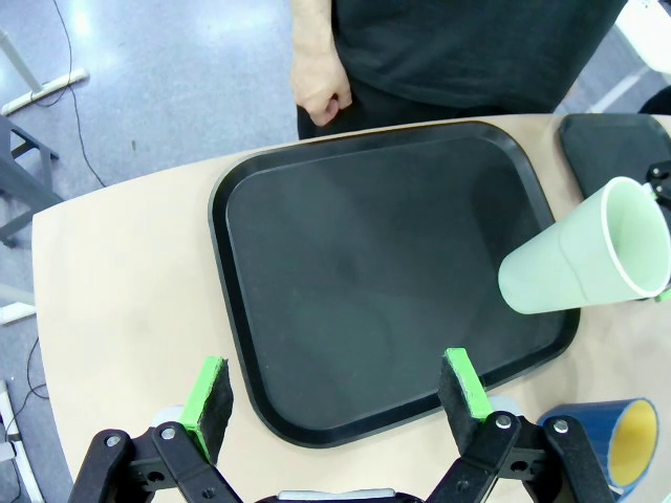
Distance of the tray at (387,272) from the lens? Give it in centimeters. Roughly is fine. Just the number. 34
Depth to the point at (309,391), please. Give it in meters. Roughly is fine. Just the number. 0.30
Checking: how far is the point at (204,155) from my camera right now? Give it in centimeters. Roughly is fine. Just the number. 129
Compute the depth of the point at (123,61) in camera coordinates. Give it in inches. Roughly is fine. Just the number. 53
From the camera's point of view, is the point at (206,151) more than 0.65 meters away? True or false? true
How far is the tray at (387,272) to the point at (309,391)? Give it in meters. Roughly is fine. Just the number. 0.12
